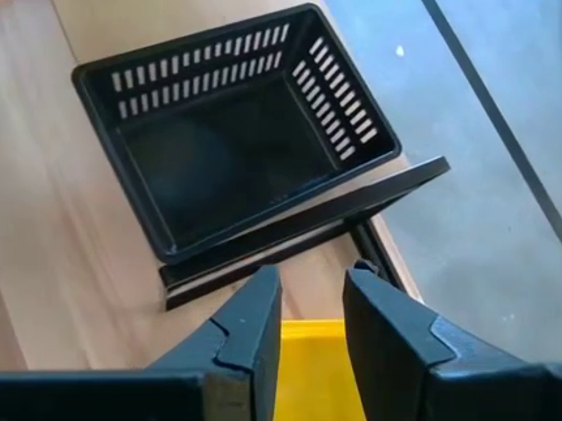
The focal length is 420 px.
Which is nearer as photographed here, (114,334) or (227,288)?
(114,334)

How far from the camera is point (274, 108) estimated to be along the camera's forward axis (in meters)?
0.30

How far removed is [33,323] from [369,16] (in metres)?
1.77

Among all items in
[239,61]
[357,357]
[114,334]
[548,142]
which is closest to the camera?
[357,357]

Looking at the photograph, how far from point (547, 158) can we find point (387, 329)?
206.0 centimetres

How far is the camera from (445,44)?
182.7 cm

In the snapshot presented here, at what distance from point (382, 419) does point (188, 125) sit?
242 mm

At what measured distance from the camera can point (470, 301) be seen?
57.97 inches

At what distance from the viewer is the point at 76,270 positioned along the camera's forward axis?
369 mm

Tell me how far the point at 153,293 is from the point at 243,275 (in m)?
0.09

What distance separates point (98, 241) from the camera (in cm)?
38.2

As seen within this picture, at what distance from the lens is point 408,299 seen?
0.272 feet

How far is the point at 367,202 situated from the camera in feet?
0.87

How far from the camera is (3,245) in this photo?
0.36 meters

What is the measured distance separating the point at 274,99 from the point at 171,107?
0.07 m

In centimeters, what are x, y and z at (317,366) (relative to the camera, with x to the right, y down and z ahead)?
(3.5, 14.9, 40.1)

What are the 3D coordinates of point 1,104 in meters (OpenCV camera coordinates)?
(-0.265, -0.100, 0.393)

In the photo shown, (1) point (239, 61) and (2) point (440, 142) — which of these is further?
(2) point (440, 142)

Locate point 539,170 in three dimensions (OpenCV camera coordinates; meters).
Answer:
(1.076, -0.169, 1.758)

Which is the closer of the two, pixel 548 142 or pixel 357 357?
pixel 357 357

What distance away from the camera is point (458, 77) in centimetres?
178.6

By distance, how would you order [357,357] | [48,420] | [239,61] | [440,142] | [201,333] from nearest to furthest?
[48,420]
[201,333]
[357,357]
[239,61]
[440,142]

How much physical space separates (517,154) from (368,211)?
1646 millimetres
